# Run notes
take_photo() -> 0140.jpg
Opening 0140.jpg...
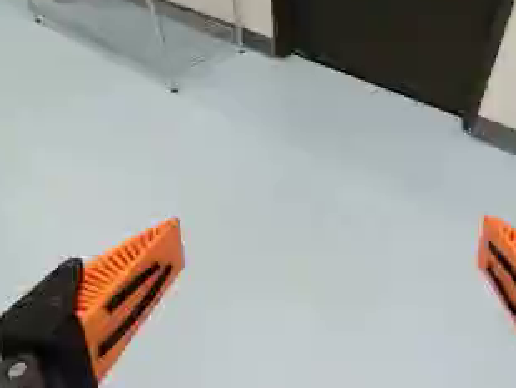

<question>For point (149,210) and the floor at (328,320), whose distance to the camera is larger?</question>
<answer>point (149,210)</answer>
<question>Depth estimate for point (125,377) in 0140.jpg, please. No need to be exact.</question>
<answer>93 cm</answer>
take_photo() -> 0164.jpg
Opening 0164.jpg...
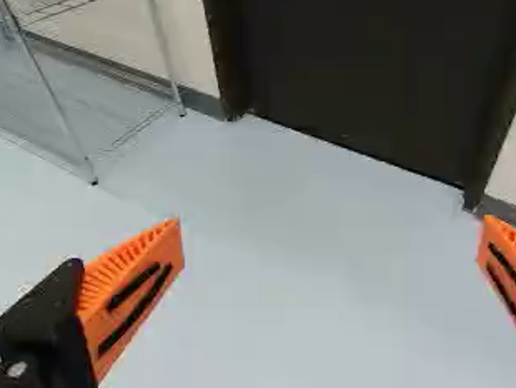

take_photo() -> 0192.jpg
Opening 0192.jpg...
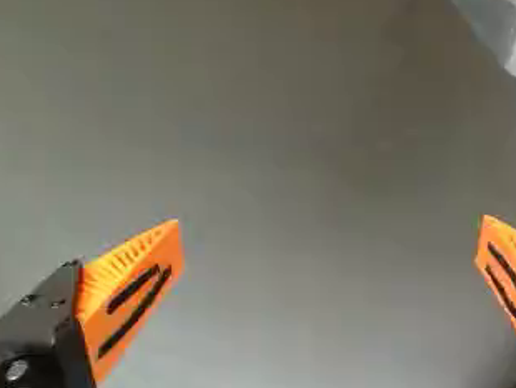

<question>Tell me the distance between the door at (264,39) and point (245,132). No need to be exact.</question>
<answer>7 cm</answer>
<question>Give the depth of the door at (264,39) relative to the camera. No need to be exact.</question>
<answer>19 cm</answer>
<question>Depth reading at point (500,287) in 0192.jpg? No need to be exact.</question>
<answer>16 cm</answer>
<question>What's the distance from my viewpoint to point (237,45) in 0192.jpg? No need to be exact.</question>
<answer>20 cm</answer>
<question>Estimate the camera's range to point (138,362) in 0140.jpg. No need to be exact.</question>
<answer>94 cm</answer>
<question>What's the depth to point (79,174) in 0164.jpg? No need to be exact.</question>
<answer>134 cm</answer>
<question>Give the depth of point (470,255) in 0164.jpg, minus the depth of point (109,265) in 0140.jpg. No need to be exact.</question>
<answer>85 cm</answer>
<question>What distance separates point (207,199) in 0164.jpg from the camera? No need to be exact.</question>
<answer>122 cm</answer>
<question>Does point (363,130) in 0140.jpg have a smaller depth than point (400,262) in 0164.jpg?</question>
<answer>no</answer>
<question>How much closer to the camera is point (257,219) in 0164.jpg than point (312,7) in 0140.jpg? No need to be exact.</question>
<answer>38 cm</answer>
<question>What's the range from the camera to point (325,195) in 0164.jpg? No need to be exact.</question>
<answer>118 cm</answer>
